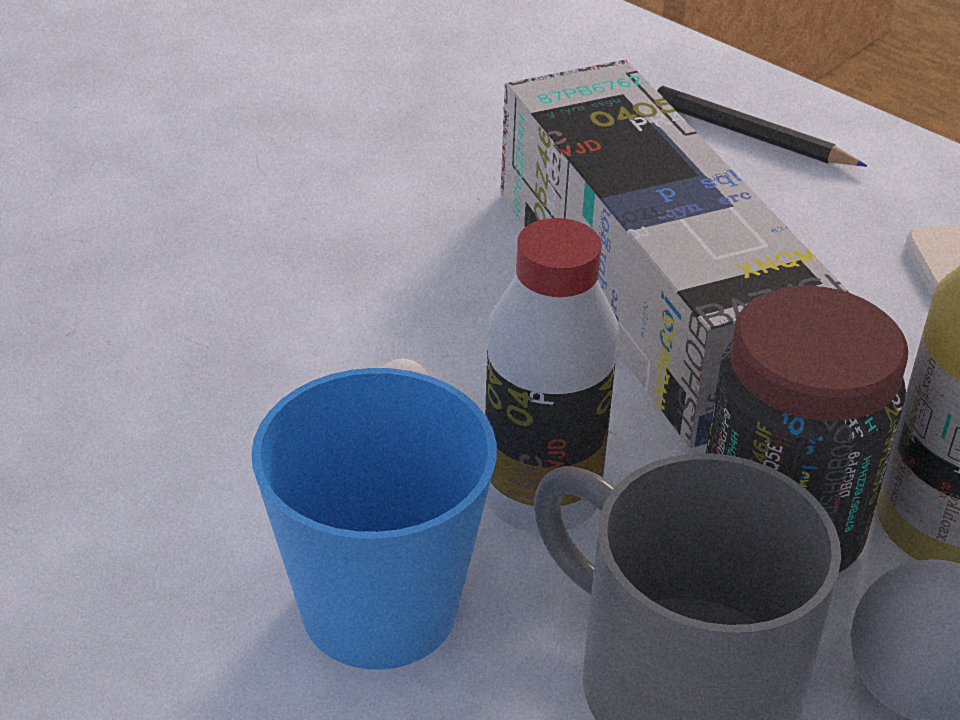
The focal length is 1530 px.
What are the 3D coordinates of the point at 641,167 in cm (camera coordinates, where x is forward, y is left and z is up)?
(68.9, -7.3, 8.7)

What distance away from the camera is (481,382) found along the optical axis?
67.6 centimetres

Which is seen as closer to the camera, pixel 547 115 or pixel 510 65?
pixel 547 115

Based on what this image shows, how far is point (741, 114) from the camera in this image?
32.75 inches

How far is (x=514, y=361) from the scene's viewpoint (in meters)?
0.557

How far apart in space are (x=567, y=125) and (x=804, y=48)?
5.411 ft

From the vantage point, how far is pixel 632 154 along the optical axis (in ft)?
2.288

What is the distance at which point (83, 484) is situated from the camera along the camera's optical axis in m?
0.623

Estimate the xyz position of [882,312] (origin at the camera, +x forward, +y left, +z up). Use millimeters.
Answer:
(559, -147, 17)

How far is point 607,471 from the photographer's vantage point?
63.6 cm

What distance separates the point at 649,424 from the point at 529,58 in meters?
0.314

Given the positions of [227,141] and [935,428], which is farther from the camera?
[227,141]

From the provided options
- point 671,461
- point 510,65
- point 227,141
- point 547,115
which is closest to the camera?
point 671,461

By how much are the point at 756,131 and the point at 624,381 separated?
215 millimetres

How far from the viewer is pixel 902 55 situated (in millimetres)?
2416

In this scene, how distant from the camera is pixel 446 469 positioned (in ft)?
1.847

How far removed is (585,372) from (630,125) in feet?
0.651
